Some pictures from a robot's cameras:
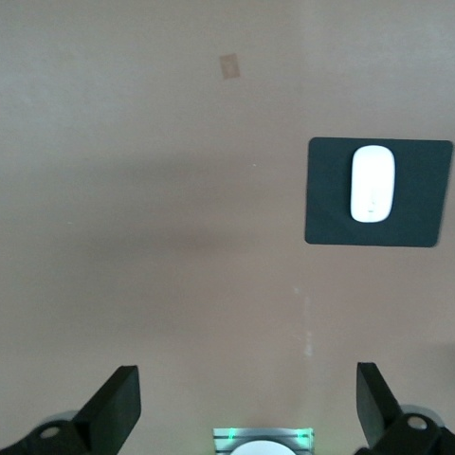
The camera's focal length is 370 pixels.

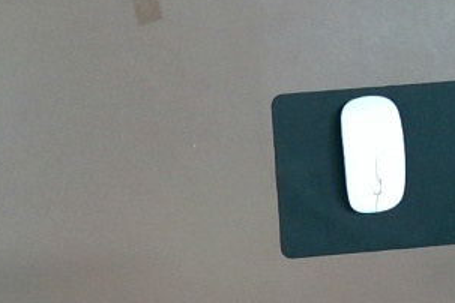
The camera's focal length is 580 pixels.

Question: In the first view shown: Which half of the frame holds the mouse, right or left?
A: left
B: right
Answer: B

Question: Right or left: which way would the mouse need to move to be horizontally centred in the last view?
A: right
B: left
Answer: B

